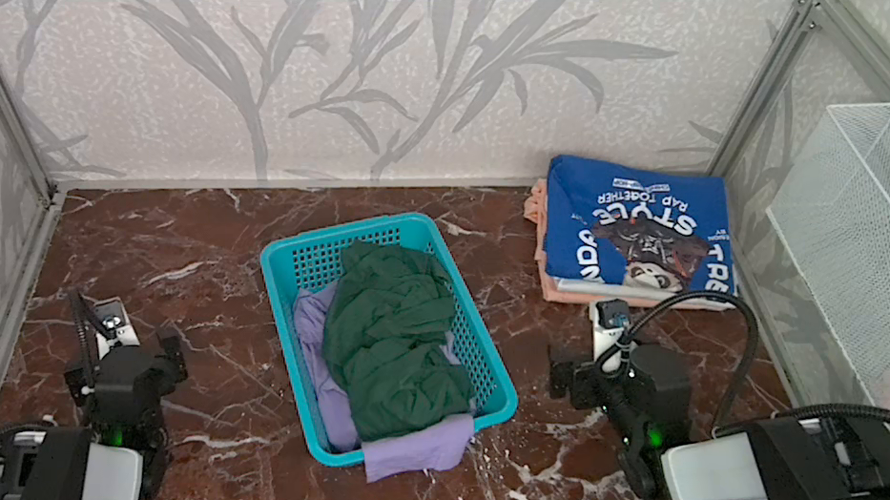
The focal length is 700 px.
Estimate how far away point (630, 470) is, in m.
0.742
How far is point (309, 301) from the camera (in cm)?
104.1
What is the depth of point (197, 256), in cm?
114.6
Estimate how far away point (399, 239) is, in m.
1.068
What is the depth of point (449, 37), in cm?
106.8
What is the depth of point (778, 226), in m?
0.923
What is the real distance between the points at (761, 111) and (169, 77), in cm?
95.1
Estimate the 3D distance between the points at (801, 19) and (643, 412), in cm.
65.1
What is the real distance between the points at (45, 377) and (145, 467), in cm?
37.0
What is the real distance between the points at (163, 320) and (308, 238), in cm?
25.4
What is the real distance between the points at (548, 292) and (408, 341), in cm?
25.8
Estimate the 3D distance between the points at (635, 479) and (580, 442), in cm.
20.7
